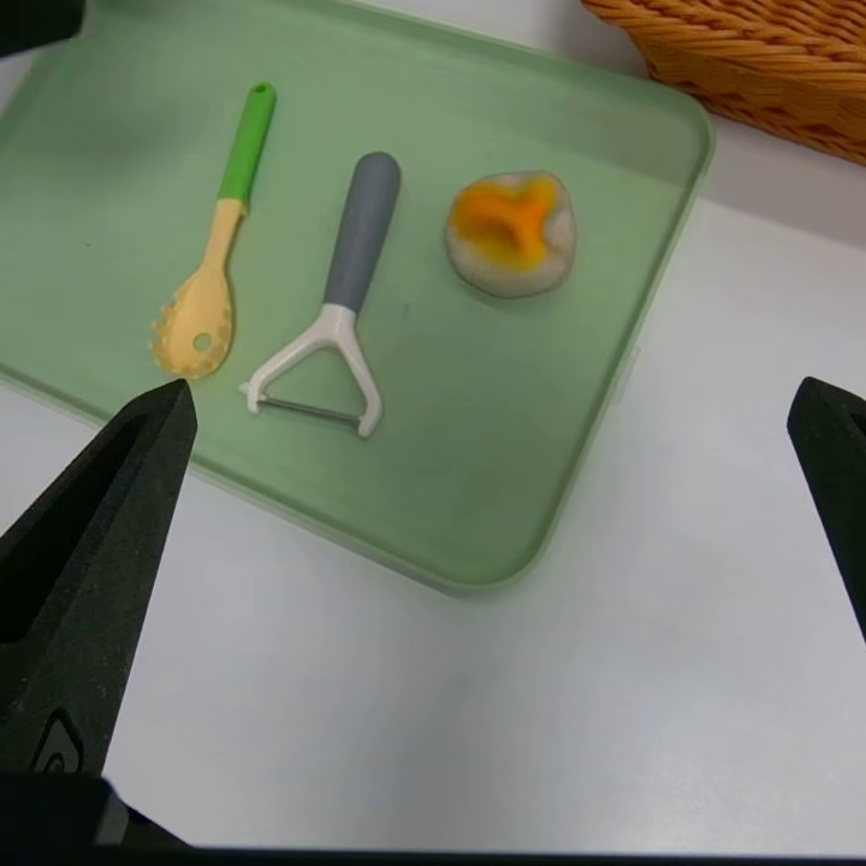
[request] Measure the width of the food @ (509, 218) from the image.
(a) 59 mm (b) 35 mm
[reply] (a) 59 mm
[request] Say how far the food @ (509, 218) is from the peeler @ (375, 176).
(a) 82 mm (b) 134 mm
[reply] (a) 82 mm
[request] Let me know the depth of the food @ (509, 218).
(a) 1400 mm (b) 340 mm (c) 545 mm (d) 874 mm
[reply] (b) 340 mm
